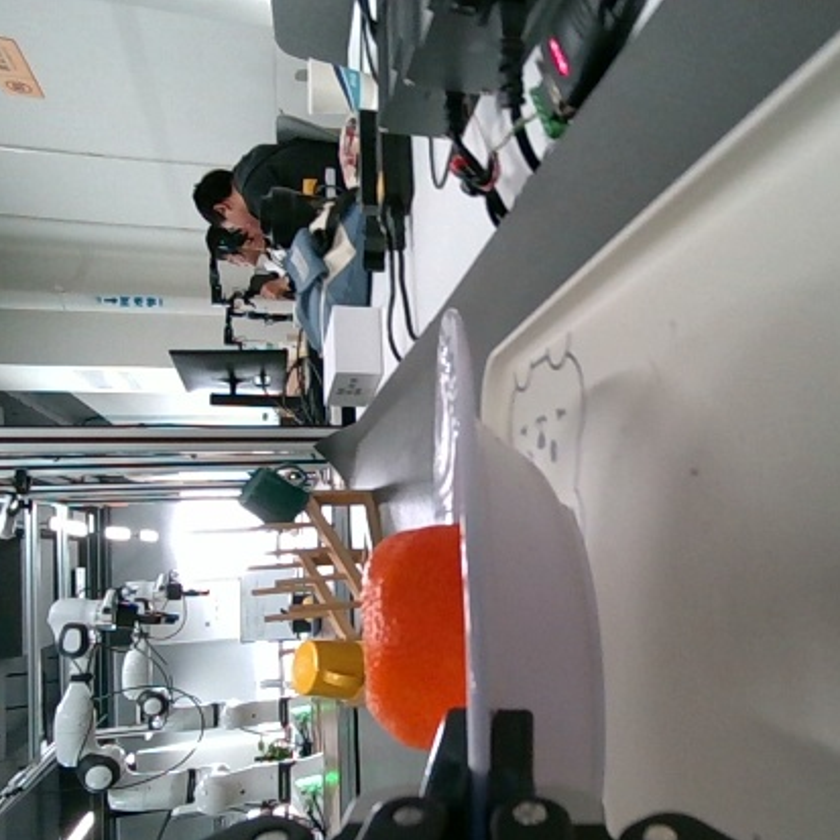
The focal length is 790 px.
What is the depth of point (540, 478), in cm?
20.2
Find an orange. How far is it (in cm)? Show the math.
Position in the image: (411, 603)
Edges: (413, 529), (413, 747)
Apparent size = 747 - 529 = 218 px
True size: about 5.9 cm
Depth = focal length * true size / apparent size = 790 * 5.9 / 218 = 21.4 cm
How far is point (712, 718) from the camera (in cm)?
22.9
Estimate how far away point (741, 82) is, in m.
0.220
